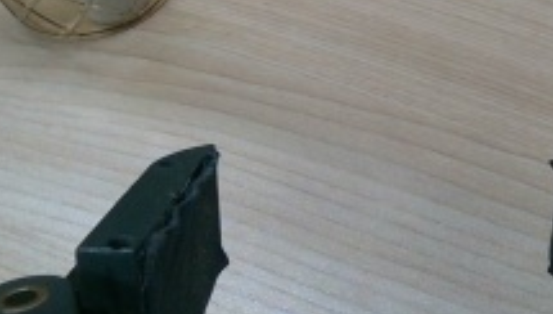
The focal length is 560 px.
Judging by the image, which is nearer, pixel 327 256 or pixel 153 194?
pixel 153 194

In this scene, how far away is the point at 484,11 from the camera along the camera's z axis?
205 millimetres

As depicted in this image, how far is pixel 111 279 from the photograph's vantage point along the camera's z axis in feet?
0.230

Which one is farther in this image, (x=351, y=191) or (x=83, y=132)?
(x=83, y=132)

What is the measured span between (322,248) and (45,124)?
0.349 ft

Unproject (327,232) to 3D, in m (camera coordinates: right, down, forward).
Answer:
(0.016, 0.023, 0.167)

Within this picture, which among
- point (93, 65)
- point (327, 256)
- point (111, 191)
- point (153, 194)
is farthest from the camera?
point (93, 65)

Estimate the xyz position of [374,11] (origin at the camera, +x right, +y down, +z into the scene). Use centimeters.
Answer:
(3.8, -5.6, 21.2)

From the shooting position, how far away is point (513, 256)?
15.6cm

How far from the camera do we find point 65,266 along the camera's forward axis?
172 millimetres

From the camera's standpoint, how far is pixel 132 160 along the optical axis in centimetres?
18.9

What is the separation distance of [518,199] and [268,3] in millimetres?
120

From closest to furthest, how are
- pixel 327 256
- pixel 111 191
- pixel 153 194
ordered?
pixel 153 194 → pixel 327 256 → pixel 111 191

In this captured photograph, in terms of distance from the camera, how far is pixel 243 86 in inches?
7.88

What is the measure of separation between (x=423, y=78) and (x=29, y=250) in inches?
5.42

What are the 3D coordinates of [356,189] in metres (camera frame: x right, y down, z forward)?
(0.025, 0.010, 0.174)

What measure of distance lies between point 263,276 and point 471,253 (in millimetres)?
61

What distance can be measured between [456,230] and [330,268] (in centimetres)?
3.9

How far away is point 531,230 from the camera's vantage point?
0.521 ft

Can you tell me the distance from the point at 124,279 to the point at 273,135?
121 millimetres

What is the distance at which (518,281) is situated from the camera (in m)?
0.152

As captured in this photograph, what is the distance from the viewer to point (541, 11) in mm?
202
